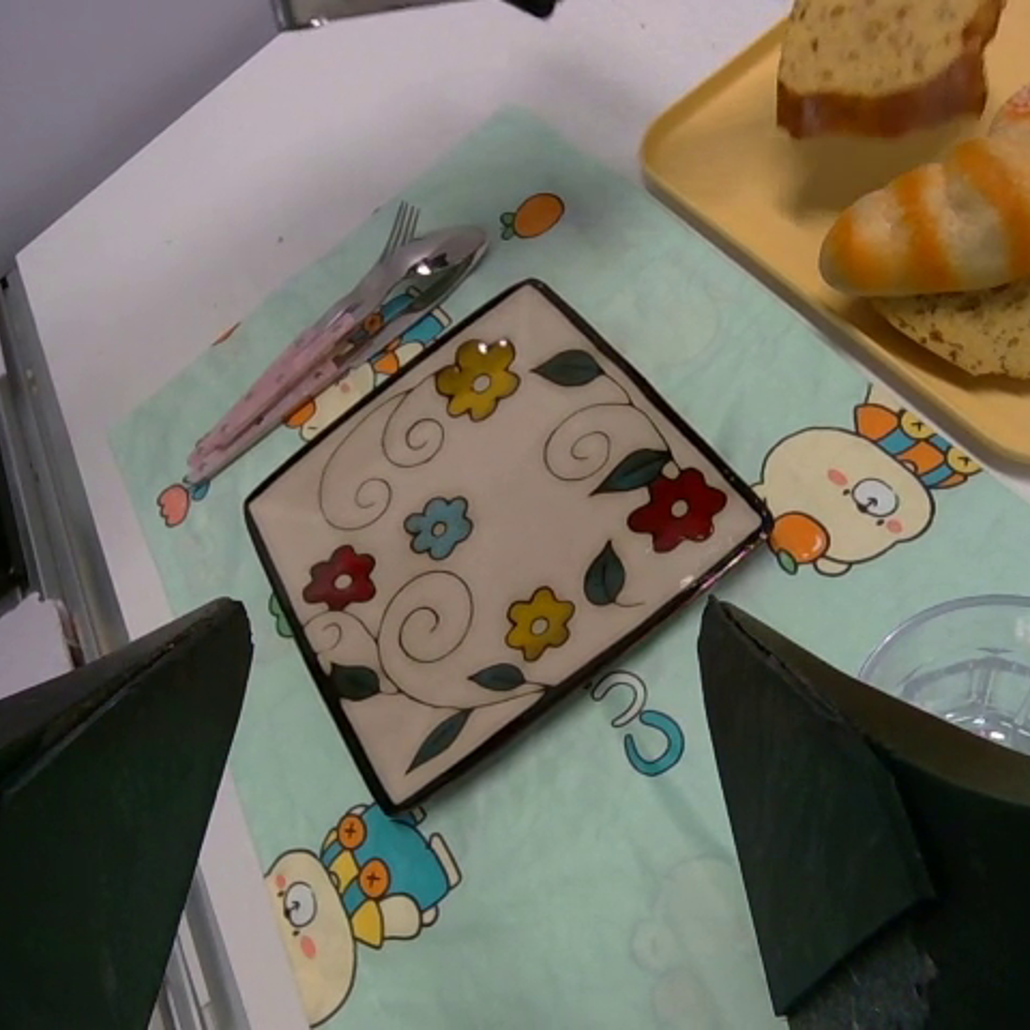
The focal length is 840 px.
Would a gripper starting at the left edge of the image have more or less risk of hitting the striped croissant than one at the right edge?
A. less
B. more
A
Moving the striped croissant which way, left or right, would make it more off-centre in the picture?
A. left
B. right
B
